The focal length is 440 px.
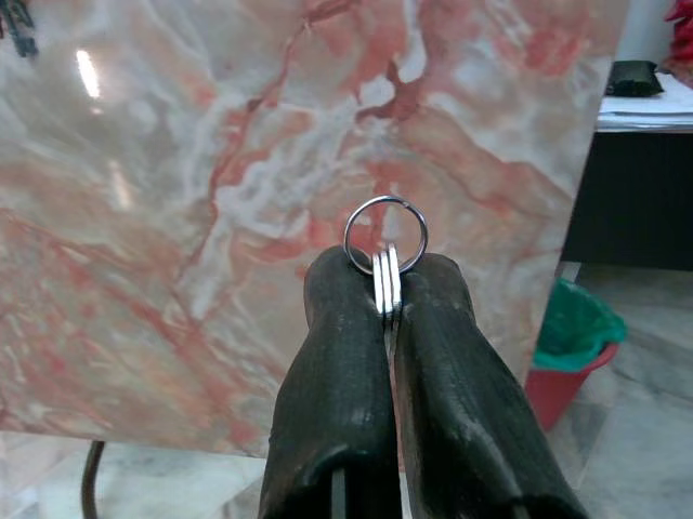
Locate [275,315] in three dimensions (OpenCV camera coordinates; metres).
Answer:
(-0.081, 0.061, 0.477)

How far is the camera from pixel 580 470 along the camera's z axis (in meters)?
0.87

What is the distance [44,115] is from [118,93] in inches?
3.16

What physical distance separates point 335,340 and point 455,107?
308 millimetres

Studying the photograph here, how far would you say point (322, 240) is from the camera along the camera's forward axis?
417mm

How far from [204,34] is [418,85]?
168mm

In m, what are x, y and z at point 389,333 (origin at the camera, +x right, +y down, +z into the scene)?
(0.008, 0.015, 0.086)

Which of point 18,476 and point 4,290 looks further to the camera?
point 18,476

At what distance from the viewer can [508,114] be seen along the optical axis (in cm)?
33.4

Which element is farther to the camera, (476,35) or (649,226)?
(649,226)

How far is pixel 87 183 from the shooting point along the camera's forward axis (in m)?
0.42

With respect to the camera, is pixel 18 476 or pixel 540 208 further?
pixel 18 476

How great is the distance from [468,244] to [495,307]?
0.08 meters

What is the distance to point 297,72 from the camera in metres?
0.34

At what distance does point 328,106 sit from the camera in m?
0.35

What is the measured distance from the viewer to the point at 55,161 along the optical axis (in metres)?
0.41

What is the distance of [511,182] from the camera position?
0.36 m
